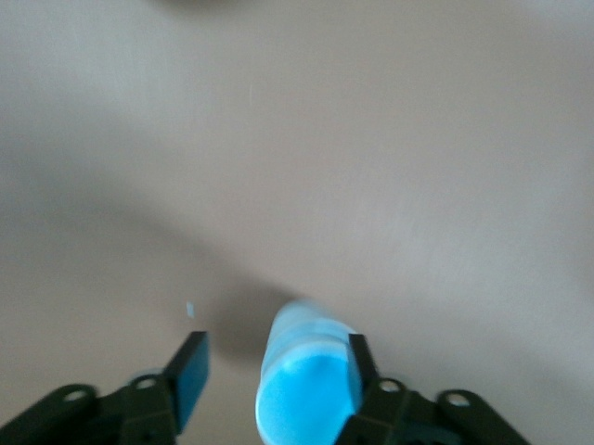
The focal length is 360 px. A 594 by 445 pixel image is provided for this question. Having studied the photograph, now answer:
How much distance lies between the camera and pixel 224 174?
305 millimetres

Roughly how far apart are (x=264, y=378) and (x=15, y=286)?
0.250 metres

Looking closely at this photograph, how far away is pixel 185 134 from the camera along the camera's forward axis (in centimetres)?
29.9

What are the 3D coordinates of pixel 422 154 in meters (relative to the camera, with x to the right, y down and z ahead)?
(0.109, -0.064, 0.319)

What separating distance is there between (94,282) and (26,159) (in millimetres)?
113

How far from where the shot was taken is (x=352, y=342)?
0.489 ft

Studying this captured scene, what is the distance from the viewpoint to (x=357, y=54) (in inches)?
12.04

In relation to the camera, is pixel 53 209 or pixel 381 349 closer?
pixel 53 209

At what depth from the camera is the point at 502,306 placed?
340 millimetres

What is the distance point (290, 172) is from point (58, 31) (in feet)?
0.704

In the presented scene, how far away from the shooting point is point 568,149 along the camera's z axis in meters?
0.331

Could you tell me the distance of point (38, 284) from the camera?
299 millimetres

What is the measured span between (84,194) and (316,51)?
0.228 m

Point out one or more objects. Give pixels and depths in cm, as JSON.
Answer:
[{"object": "cup", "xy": [306, 389], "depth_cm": 18.8}]

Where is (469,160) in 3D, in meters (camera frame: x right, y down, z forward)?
(0.153, -0.059, 0.323)

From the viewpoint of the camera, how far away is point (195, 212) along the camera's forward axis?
30.6 cm

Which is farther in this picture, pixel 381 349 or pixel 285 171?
pixel 381 349
